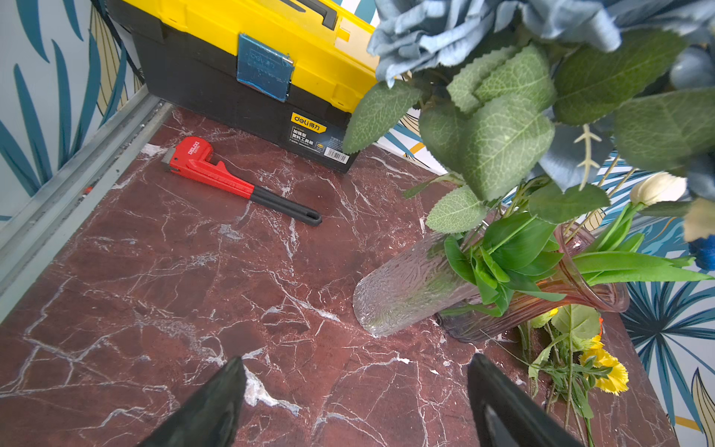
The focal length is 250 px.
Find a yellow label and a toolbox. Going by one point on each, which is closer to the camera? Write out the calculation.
Yellow label: at (296, 118), depth ~ 38.6 cm
Toolbox: at (269, 66), depth ~ 31.4 cm
Comparison: 31.4 < 38.6
Answer: toolbox
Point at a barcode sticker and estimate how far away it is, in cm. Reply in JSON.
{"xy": [333, 154], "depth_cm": 43.6}
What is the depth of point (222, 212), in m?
0.347
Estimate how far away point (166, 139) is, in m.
0.361
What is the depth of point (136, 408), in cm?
22.9
